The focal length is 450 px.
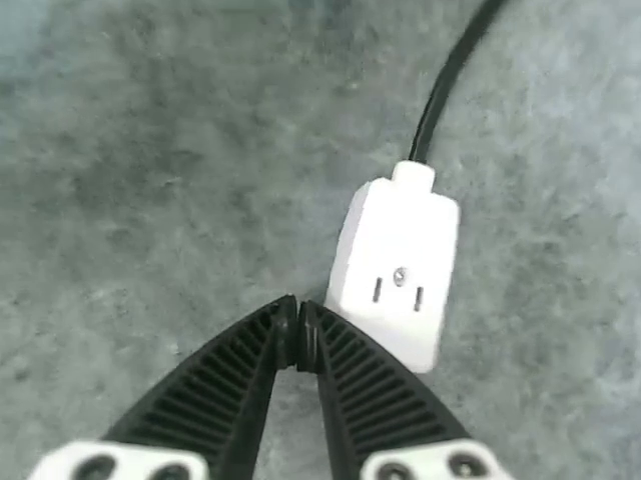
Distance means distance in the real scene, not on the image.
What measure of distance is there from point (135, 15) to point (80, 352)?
98 millimetres

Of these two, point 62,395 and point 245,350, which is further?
point 62,395

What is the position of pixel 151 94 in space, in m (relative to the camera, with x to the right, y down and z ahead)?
(-0.047, -0.040, 0.131)

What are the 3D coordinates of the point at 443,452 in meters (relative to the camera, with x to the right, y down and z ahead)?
(0.021, 0.036, 0.074)

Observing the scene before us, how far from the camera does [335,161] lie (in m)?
0.139

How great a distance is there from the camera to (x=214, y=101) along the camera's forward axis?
13.3 cm

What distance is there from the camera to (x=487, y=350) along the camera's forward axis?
0.493ft

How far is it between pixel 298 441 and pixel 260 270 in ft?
0.184

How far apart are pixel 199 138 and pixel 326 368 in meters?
0.076

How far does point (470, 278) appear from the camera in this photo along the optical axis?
0.148m

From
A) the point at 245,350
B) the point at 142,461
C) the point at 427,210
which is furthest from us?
the point at 427,210

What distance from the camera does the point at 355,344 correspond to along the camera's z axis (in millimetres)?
106

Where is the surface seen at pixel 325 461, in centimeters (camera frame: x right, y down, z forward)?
(0.3, 7.3, 14.6)

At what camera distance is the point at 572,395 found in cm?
15.5

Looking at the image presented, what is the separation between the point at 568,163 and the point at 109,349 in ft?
0.506

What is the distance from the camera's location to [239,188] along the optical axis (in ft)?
0.446

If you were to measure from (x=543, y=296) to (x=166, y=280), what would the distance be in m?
0.121

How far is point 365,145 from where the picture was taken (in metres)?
0.140

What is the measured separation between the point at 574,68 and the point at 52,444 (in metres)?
0.198

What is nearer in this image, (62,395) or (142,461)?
(142,461)

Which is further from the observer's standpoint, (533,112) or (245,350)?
(533,112)

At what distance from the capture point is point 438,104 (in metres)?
0.141

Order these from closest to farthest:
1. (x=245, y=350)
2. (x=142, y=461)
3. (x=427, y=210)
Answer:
(x=142, y=461)
(x=245, y=350)
(x=427, y=210)
